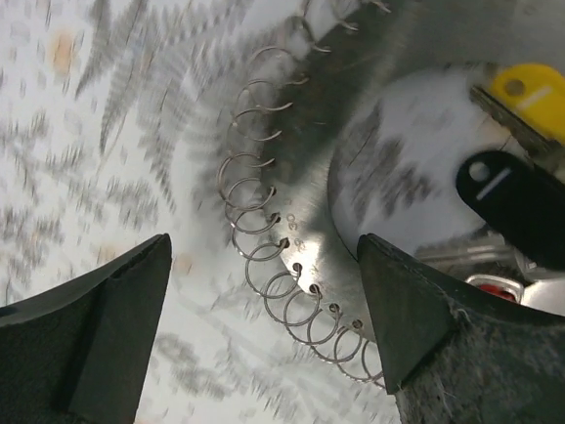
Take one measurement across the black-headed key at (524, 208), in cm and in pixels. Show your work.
Actual size ≈ 2.5 cm
Edges: (502, 235), (553, 176)
Size in pixels = √((553 - 502)² + (235 - 176)²) = 78 px
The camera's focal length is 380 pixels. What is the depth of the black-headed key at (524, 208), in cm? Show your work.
Distance from the camera = focal length × actual size / size in pixels = 380 × 2.5 / 78 = 12.2 cm
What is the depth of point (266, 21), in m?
0.140
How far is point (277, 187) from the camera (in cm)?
15.6
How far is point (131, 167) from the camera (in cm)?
17.3
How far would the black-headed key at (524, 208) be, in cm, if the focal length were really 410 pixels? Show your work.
Distance from the camera = focal length × actual size / size in pixels = 410 × 2.5 / 78 = 13.1 cm
